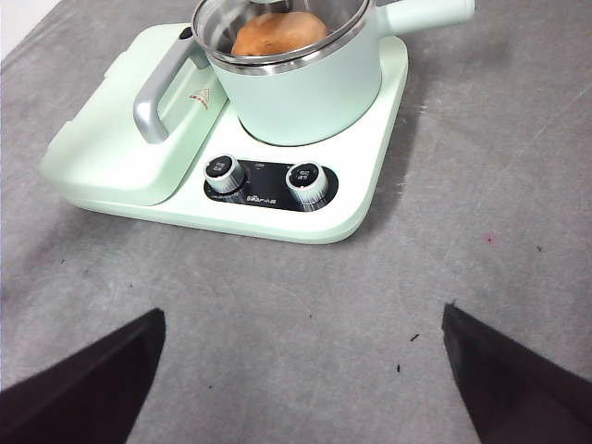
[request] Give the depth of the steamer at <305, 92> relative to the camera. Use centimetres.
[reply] The camera is 34.6 centimetres from the steamer at <305, 92>.
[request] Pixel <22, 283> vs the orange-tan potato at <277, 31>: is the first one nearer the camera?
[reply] No
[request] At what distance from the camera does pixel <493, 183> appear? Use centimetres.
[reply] Pixel <493, 183> sits about 38.0 centimetres away.
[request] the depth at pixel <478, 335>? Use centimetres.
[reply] About 10.2 centimetres from the camera.
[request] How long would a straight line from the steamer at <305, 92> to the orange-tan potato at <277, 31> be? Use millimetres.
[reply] I get 61 millimetres.
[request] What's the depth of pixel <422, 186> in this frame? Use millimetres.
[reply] That's 399 millimetres.
